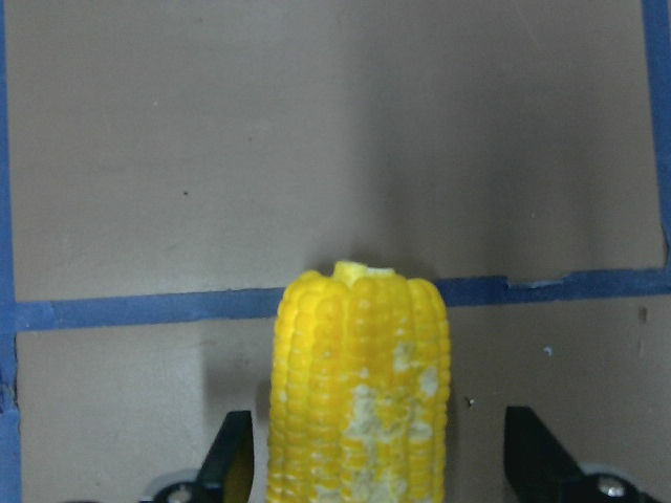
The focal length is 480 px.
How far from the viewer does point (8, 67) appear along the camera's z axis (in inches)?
6.87

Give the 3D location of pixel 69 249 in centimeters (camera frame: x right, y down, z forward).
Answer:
(-9.6, 0.0, 17.2)

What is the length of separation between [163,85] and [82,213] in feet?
0.18

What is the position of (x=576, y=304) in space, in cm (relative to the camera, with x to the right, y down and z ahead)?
(8.5, 1.9, 17.4)

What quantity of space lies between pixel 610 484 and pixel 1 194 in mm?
204

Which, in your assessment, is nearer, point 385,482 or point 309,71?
point 385,482

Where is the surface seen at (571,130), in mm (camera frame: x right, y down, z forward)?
(85, -44, 177)

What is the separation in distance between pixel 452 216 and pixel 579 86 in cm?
6.7

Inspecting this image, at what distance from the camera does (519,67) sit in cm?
17.8

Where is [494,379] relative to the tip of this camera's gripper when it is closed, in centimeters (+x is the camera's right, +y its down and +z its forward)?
(4.3, -1.2, 1.2)

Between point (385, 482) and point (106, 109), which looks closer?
point (385, 482)

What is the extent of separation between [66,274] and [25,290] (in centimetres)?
1.6

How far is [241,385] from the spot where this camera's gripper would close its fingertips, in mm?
49

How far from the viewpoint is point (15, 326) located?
17.1cm

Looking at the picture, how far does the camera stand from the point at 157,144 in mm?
174

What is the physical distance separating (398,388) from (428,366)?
1.0 cm

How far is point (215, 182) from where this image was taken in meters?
0.17

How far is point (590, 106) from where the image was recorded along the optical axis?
17.7 cm

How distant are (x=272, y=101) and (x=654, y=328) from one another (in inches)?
6.33

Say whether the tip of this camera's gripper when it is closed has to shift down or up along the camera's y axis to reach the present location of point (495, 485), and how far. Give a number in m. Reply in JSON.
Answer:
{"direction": "down", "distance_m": 0.025}

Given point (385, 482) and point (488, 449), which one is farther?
point (488, 449)

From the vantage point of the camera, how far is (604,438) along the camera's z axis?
17.3 cm

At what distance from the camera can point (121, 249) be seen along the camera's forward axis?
0.17 metres

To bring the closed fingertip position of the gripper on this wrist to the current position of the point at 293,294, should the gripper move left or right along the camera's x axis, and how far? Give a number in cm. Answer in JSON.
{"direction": "left", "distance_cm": 2.6}

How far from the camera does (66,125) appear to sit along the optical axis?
17.4 cm
